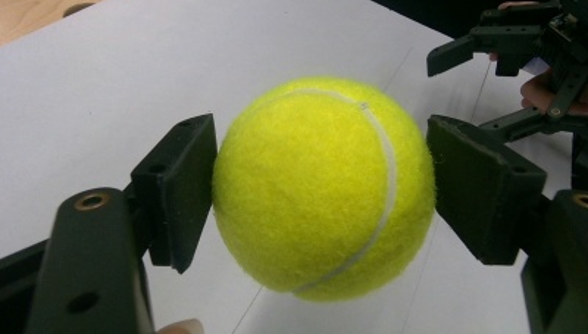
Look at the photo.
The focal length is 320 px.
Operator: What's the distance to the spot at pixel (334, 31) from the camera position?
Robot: 38.1 centimetres
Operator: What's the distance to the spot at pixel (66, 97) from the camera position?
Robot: 25.8 centimetres
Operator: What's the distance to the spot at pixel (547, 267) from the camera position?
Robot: 6.8 centimetres
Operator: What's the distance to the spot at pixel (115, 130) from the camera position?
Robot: 24.9 centimetres
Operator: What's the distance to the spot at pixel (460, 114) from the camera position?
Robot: 33.7 centimetres
